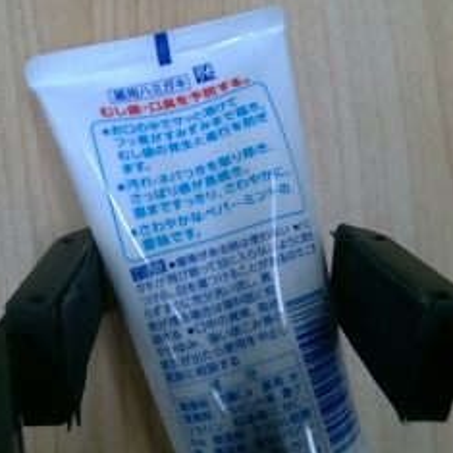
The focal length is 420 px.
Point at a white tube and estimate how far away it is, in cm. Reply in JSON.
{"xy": [170, 105], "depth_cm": 8.0}
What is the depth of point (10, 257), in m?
0.105
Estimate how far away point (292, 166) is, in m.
0.081
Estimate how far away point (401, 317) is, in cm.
6.9
